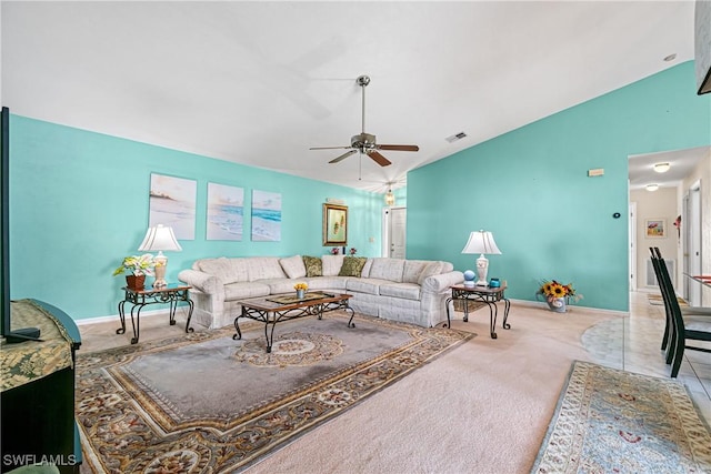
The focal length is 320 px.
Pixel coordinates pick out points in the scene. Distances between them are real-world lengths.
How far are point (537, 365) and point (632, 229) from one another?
6.80 m

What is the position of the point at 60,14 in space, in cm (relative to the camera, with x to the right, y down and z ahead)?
(-228, -171, 245)

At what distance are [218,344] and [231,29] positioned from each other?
10.0 ft

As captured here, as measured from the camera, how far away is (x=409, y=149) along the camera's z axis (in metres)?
3.70

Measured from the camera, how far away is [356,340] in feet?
11.7

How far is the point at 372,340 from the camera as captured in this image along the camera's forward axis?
3588 mm

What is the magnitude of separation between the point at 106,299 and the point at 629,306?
7.74 m

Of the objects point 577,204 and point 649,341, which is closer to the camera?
point 649,341

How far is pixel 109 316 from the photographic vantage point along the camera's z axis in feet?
14.2

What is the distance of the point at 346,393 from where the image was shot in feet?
7.56

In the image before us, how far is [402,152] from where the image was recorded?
20.1ft

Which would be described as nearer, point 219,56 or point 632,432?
point 632,432

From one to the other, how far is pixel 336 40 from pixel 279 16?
1.88ft

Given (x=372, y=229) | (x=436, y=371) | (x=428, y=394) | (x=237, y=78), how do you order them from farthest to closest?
1. (x=372, y=229)
2. (x=237, y=78)
3. (x=436, y=371)
4. (x=428, y=394)

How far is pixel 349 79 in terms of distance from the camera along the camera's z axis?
144 inches

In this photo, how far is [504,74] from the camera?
4102 millimetres

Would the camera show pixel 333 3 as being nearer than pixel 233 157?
Yes

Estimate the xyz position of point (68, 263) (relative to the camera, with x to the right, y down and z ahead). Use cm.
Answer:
(-361, 34, 399)

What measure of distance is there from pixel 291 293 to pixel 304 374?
184cm

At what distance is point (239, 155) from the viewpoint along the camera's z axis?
17.9 ft

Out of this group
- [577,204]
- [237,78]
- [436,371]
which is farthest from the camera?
[577,204]

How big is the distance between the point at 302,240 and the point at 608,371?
18.1ft

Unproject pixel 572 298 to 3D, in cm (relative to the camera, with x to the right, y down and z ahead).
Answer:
(365, 103, 534)
